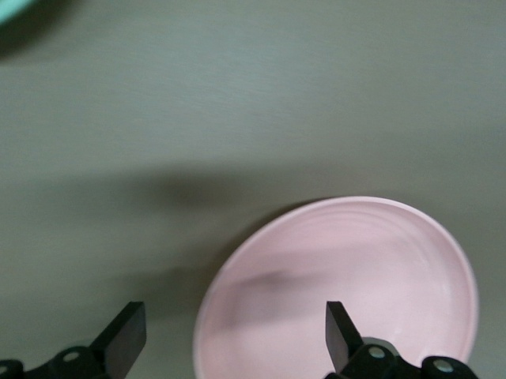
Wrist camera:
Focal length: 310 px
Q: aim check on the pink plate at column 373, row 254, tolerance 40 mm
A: no
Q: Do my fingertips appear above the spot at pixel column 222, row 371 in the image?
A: yes
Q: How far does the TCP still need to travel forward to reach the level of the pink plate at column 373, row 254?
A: 0.054 m
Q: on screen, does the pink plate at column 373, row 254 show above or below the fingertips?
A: above
